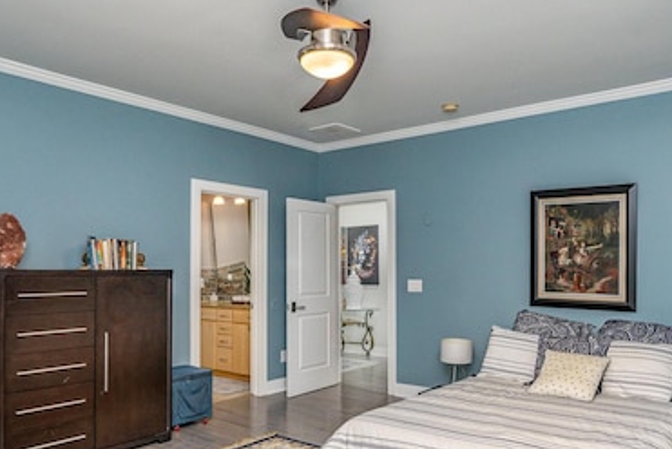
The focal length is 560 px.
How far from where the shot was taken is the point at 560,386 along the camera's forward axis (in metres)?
3.43

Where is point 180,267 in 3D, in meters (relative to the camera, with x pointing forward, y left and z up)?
(5.06, 1.37, -0.40)

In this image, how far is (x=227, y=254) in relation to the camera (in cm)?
748

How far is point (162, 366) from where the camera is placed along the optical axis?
425 centimetres

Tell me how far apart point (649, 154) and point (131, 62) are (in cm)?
385

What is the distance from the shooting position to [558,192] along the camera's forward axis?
460cm

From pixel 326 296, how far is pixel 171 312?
7.07ft

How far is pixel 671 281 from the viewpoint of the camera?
402 cm

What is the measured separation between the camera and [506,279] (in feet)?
16.1

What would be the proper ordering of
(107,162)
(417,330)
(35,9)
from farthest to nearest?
(417,330), (107,162), (35,9)

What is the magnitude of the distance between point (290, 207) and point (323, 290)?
3.29 ft

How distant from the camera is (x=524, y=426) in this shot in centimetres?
273

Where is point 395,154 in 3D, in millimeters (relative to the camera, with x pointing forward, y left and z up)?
(5801, -629, 701)

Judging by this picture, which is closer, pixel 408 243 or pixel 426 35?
pixel 426 35

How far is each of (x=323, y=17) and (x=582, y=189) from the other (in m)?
2.95

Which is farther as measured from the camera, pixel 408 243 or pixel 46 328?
pixel 408 243

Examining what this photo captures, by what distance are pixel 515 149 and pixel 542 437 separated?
9.88 feet

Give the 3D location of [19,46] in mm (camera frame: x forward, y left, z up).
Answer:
(3779, 1974, 1099)

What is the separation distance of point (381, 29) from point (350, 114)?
1.83 meters

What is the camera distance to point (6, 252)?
3866 millimetres

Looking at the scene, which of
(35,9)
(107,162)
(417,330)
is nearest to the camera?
(35,9)

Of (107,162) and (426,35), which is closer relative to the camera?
(426,35)

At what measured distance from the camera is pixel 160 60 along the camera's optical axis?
3985mm
